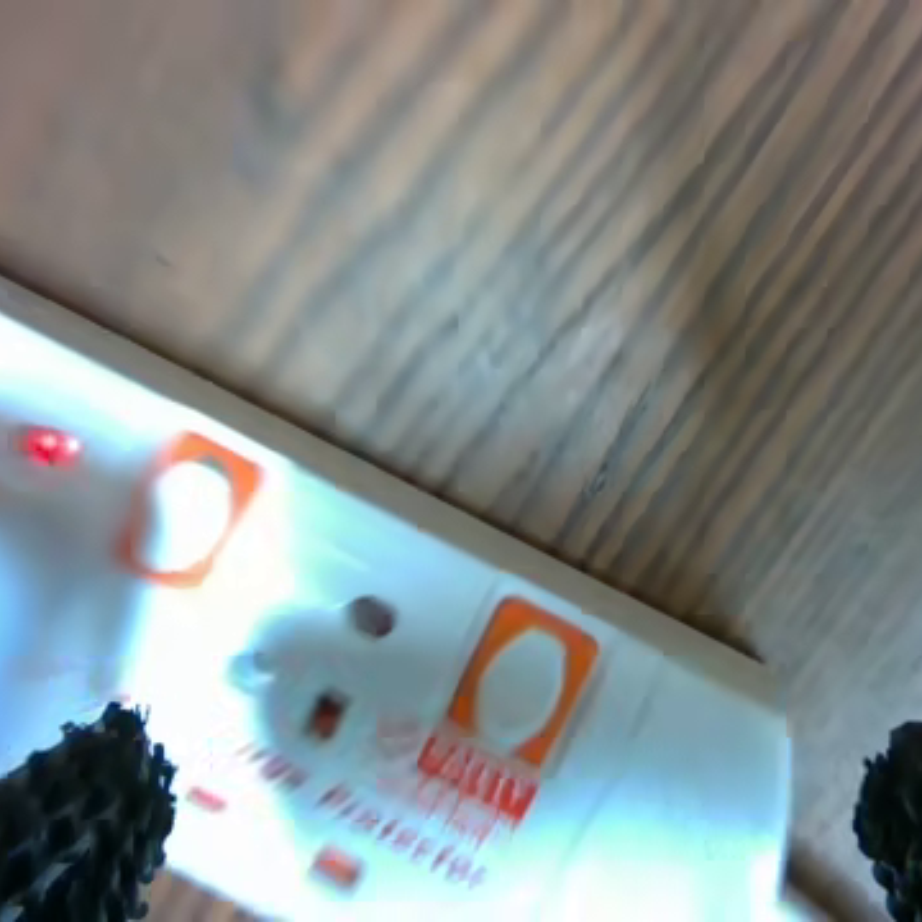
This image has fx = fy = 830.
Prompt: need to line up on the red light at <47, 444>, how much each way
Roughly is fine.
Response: 7 cm left and 2 cm up, roughly.

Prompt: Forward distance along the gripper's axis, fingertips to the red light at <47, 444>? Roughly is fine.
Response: That'd be 4 cm.

